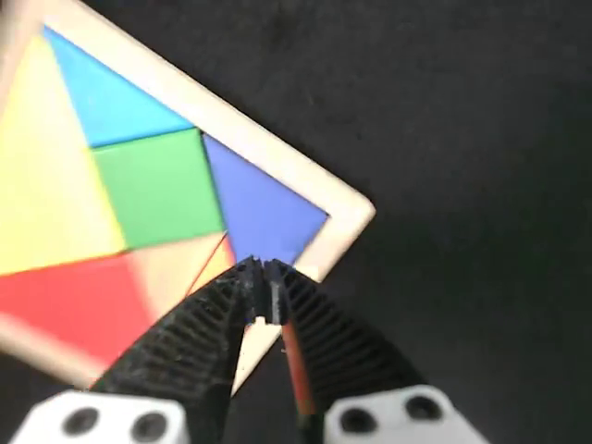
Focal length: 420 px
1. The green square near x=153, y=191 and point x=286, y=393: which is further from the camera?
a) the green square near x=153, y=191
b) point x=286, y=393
b
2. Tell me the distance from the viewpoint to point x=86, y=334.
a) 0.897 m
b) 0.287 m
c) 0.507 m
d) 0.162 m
d
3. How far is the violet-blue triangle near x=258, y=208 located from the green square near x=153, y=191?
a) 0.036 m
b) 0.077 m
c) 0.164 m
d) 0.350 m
a
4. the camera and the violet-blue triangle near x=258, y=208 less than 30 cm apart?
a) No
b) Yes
b
